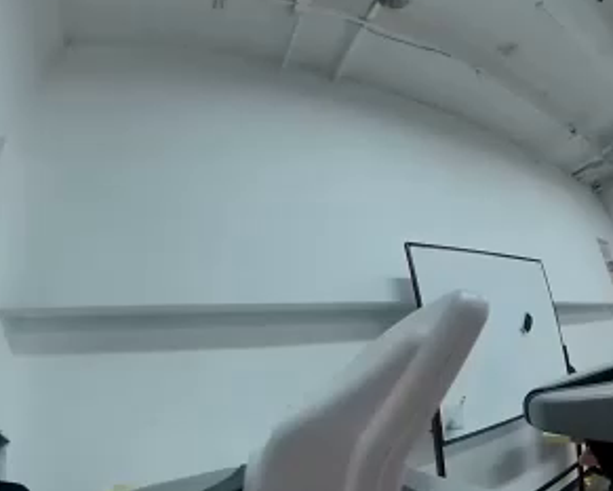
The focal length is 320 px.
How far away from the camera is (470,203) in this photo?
2.02 metres

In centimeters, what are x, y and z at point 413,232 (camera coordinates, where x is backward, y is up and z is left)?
(-168.5, 7.7, -57.8)

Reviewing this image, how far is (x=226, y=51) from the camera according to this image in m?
1.83

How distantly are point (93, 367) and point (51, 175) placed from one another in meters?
0.81

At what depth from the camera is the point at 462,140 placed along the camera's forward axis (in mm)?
2351

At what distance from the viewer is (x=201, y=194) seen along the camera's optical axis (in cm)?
132.7

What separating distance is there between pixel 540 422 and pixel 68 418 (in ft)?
4.51

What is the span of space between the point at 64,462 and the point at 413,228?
193.2 cm

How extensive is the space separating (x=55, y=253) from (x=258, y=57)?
5.315 feet

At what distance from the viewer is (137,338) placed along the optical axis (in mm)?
1120

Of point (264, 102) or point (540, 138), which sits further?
point (540, 138)

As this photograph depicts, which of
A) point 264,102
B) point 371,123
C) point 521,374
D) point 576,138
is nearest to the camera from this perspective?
point 521,374

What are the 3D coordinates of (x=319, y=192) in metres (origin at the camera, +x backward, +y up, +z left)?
(-1.562, 0.258, -0.061)

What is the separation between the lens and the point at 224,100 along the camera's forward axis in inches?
64.18

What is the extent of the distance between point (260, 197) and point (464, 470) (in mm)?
1764

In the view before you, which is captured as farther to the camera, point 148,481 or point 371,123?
point 371,123

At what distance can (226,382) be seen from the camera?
1.17m

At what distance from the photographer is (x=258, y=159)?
4.997 ft

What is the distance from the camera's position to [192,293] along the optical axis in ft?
3.70

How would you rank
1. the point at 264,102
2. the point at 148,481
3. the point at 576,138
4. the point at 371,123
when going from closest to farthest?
the point at 148,481
the point at 264,102
the point at 371,123
the point at 576,138

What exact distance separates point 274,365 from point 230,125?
117.8cm

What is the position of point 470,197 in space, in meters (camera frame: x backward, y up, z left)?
(-2.055, 0.354, -1.110)

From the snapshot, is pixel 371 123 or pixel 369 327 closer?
pixel 369 327
